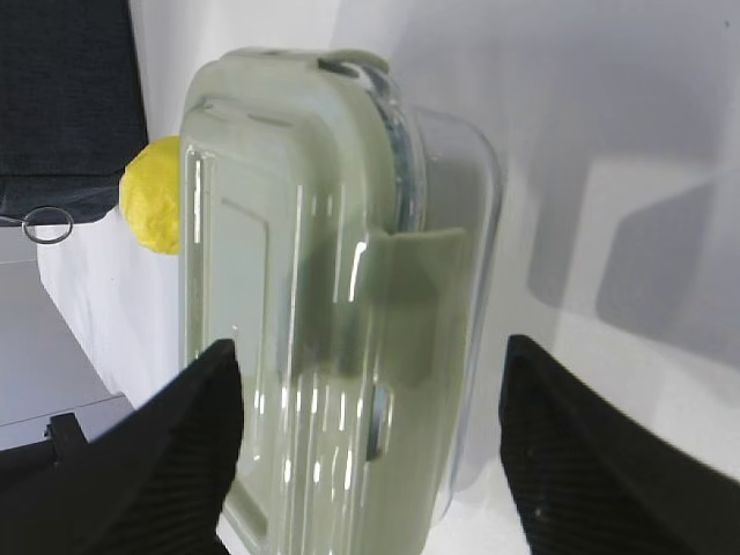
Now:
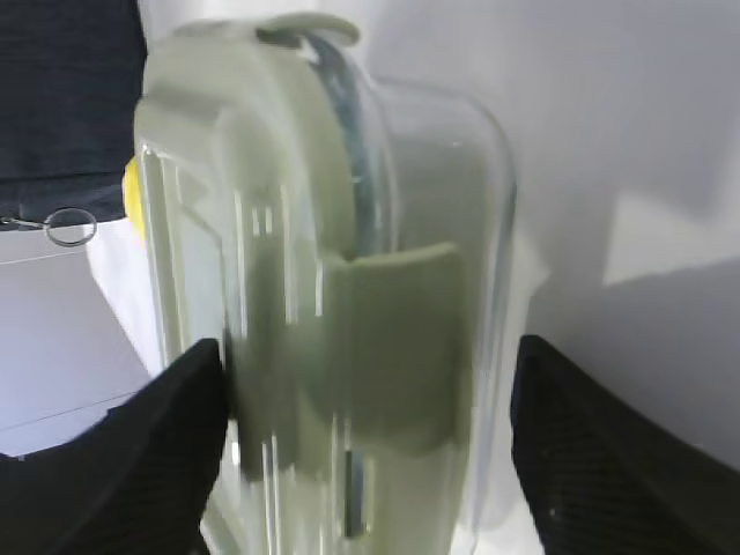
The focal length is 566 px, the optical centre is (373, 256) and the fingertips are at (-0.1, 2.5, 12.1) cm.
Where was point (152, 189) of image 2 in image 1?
[192, 185]
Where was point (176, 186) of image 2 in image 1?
[219, 182]
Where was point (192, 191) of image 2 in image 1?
[240, 185]
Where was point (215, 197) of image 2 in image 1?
[269, 189]
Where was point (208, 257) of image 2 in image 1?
[252, 241]
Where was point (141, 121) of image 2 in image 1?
[192, 127]
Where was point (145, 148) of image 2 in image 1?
[190, 149]
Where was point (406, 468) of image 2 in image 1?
[414, 400]
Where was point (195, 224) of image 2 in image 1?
[240, 214]
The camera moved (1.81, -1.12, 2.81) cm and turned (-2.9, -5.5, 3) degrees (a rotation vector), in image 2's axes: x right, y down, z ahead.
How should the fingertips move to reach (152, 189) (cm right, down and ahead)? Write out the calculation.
Same point in image 1: (192, 185)
Lens distortion: small
With the camera's turn undone = (192, 185) rotated by (2.9, 5.5, -3) degrees = (245, 166)
Shift in x = 245 − 152 = 93 px
Pixels from centre = 245 − 373 = -128 px
Depth = (focal length × move right − pixels from centre × move ahead) / shift = (566 × 1.81 − (-128) × 2.81) / 93 = (1024.46 − (-359.68)) / 93 = 1384.14 / 93 = 14.9 cm
Right of the camera = (x − centre x) × depth / focal length = (152 − 373) × 14.9 / 566 = -5.8 cm
Down from the camera = (y − centre y) × depth / focal length = (189 − 256) × 14.9 / 566 = -1.8 cm
From the fingertips = (right, down, depth) − fingertips = (-5.8, -1.8, 14.9) − (-0.1, 2.5, 12.1) = (-5.7, -4.3, 2.8) cm
Between the fingers? no
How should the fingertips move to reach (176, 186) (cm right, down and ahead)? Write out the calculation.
Same point in image 1: (219, 182)
Lens distortion: small
With the camera's turn undone = (219, 182) rotated by (2.9, 5.5, -3) degrees = (271, 161)
Shift in x = 271 − 176 = 95 px
Pixels from centre = 271 − 373 = -102 px
Depth = (focal length × move right − pixels from centre × move ahead) / shift = (566 × 1.81 − (-102) × 2.81) / 95 = (1024.46 − (-286.62)) / 95 = 1311.08 / 95 = 13.8 cm
Right of the camera = (x − centre x) × depth / focal length = (176 − 373) × 13.8 / 566 = -4.8 cm
Down from the camera = (y − centre y) × depth / focal length = (186 − 256) × 13.8 / 566 = -1.7 cm
From the fingertips = (right, down, depth) − fingertips = (-4.8, -1.7, 13.8) − (-0.1, 2.5, 12.1) = (-4.7, -4.2, 1.7) cm
Between the fingers? no
